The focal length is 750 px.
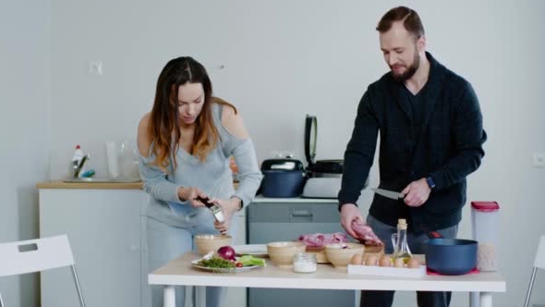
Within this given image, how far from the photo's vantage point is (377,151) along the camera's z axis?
421 centimetres

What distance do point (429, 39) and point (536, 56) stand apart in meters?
0.58

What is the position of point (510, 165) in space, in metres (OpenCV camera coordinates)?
(1.29, 0.06, 4.09)

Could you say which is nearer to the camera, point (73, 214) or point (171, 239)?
point (171, 239)

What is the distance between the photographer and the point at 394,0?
4.14 metres

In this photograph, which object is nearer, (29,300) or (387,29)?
(387,29)

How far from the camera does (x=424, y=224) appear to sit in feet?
8.31

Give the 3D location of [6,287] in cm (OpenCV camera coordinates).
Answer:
(-139, 70, 394)

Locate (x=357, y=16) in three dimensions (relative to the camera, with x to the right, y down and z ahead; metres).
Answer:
(0.47, -0.76, 4.17)

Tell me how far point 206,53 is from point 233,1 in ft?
1.08

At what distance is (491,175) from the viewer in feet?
13.4

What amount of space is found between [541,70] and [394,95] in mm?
1799

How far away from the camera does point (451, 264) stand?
204 cm

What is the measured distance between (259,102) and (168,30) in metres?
0.67

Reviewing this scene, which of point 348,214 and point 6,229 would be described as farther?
point 6,229

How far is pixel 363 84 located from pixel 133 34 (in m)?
1.36

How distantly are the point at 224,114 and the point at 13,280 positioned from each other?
6.21ft

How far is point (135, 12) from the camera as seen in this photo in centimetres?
434

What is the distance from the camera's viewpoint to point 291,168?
3.90 m

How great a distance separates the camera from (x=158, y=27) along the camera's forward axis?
4322 millimetres

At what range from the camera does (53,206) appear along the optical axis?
3.99 metres
